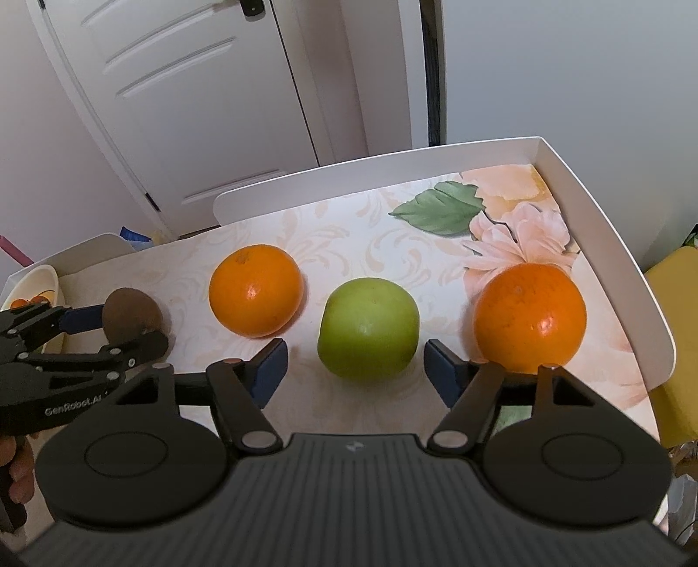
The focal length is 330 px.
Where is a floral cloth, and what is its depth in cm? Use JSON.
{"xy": [501, 230], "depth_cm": 21.7}
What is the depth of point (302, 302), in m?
0.210
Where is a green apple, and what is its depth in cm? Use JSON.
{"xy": [369, 327], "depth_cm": 14.3}
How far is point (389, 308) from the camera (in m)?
0.146
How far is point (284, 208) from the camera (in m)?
0.254
